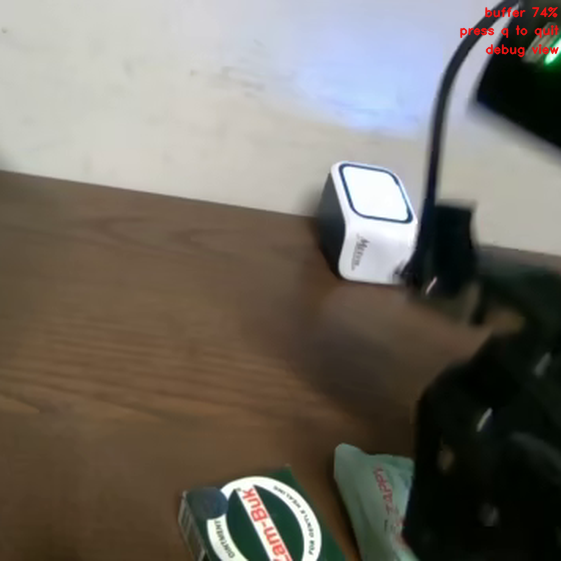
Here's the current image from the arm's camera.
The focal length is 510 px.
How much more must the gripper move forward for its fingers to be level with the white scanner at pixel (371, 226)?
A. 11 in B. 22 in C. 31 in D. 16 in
D.
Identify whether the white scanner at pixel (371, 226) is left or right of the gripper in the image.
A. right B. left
A.
